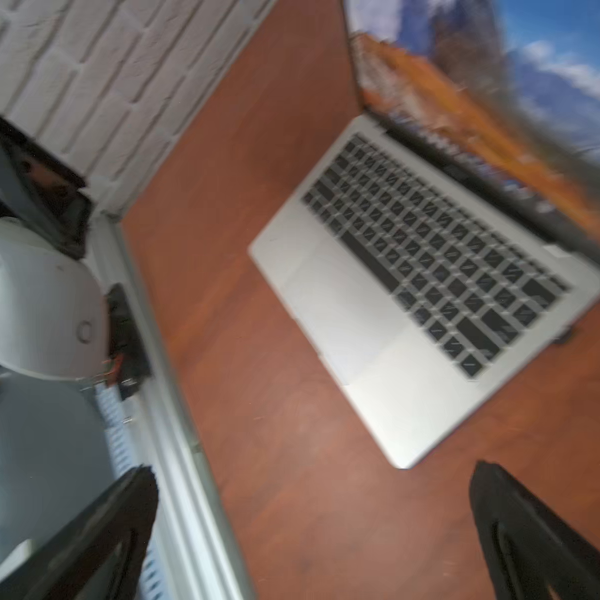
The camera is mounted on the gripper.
In terms of the image's left and right, which way does the wireless mouse receiver at pixel (565, 334) go to reach the light-grey mouse at pixel (18, 301)?
Left.
The wireless mouse receiver at pixel (565, 334) is the goal; which way does the light-grey mouse at pixel (18, 301) move relative to the camera: farther or closer?
Farther.
